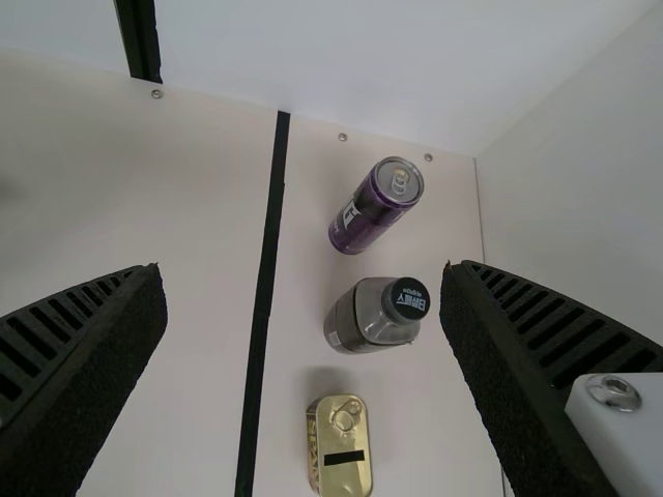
* **depth to the spot at 78,182 (cm):** 46.0
* **the spot at 348,31 observed depth (cm):** 45.1
* **the spot at 270,118 camera distance (cm):** 56.7
* **lens-to-spot at 191,416 distance (cm):** 41.4
* **camera depth of the spot at 177,48 (cm):** 48.2
* **distance from the spot at 78,182 to the spot at 59,99 (cm):** 11.6
* **range to the spot at 59,99 (cm):** 48.7
